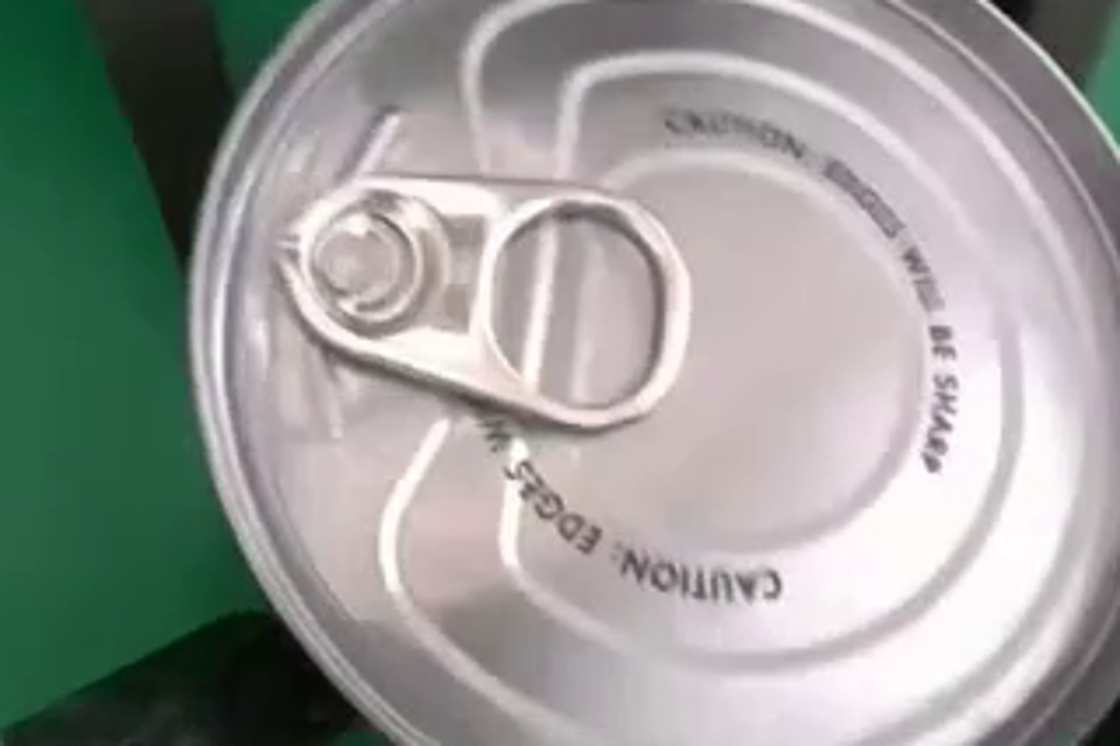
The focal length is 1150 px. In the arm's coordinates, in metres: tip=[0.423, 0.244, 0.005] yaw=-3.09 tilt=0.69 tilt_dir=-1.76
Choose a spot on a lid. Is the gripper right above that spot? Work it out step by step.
Lid: pixel (701, 362)
Spot straight below the gripper: (713, 659)
Offset right in the image ≈ -0.009 m
Offset up in the image ≈ 0.016 m
Image right, in the arm's axes = (cos(yaw), sin(yaw)) = (cos(-3.09), sin(-3.09)) = (-0.999, -0.052)
Image up, in the arm's axes = (-sin(yaw), cos(yaw)) = (0.052, -0.999)
Move = offset right × image right + offset up × image up = -0.009 × (-0.999, -0.052) + 0.016 × (0.052, -0.999) = (0.010, -0.016) m
Goal = tip + move = (0.423, 0.244) + (0.010, -0.016) = (0.433, 0.228) m
Length of the move = √(0.010² + (-0.016)²) = 0.019 m
Lined up (within 0.02 m)? 0.019 < 0.02, so yes
